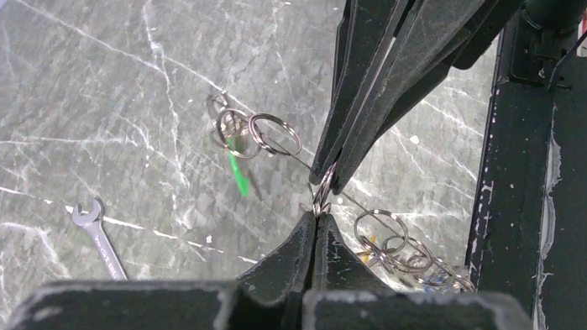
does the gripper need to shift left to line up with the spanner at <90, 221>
yes
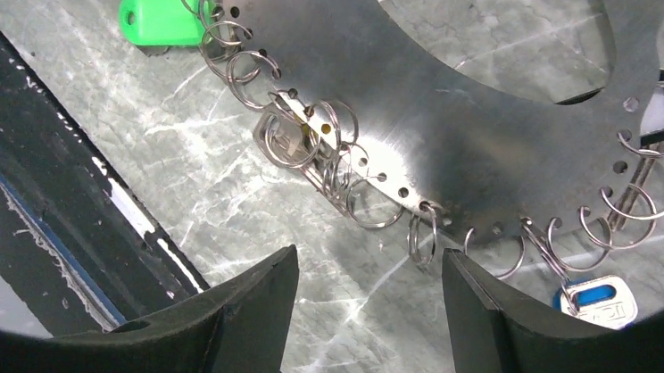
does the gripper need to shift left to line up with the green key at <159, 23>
yes
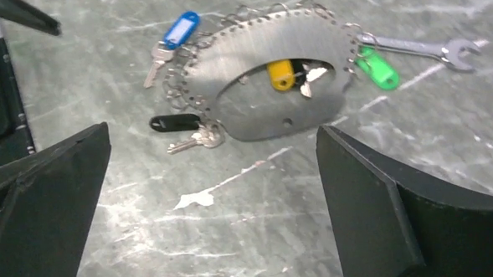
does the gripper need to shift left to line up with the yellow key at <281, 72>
no
